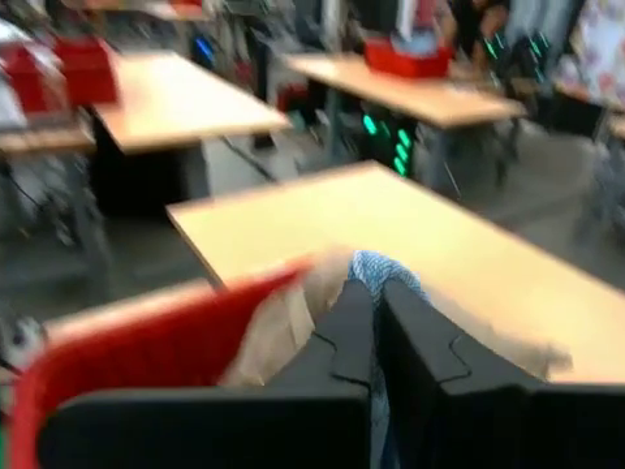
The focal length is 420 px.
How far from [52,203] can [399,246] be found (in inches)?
92.14

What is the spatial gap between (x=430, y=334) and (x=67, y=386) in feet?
1.75

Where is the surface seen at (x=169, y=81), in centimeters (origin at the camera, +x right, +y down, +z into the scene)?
(-87.0, -93.5, 260.8)

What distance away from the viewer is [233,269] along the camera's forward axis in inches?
37.15

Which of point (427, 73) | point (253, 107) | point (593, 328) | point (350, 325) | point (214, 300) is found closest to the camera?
point (350, 325)

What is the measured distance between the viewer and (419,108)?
251.1cm

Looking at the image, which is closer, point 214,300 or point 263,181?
point 214,300

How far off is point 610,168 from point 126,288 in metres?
2.87

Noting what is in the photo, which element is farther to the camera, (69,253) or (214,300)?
(69,253)

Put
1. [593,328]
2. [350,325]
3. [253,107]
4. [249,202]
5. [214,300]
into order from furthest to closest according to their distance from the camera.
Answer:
[253,107] > [249,202] > [593,328] > [214,300] > [350,325]

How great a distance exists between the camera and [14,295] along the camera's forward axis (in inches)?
80.97

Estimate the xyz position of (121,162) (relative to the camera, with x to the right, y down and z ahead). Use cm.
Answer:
(-114.1, -43.3, 256.5)

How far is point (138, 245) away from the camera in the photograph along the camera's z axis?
2499mm

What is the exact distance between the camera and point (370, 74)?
10.661ft

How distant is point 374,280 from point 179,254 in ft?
8.08

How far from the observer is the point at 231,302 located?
22.84 inches

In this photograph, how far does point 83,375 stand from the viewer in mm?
512

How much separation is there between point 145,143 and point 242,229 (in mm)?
895

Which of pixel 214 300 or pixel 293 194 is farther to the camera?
pixel 293 194

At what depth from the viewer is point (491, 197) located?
11.107ft

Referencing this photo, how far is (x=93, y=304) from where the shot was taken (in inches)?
80.62

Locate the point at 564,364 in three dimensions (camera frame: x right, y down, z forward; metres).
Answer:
(0.253, 0.130, 0.414)

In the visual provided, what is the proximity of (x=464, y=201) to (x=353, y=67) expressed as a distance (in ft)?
4.69
